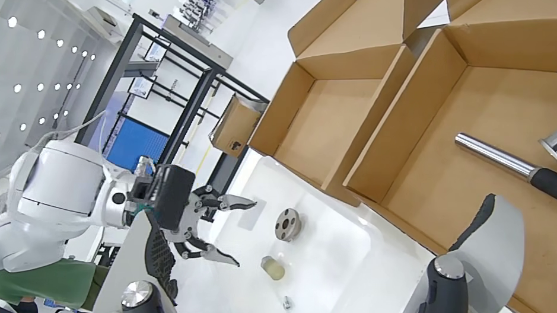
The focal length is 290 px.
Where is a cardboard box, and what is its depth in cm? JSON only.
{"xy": [236, 124], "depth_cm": 141.2}
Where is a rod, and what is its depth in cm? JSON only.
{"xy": [550, 182], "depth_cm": 21.3}
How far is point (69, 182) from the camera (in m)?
0.348
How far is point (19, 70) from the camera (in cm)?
413.4
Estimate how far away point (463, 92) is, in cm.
32.8
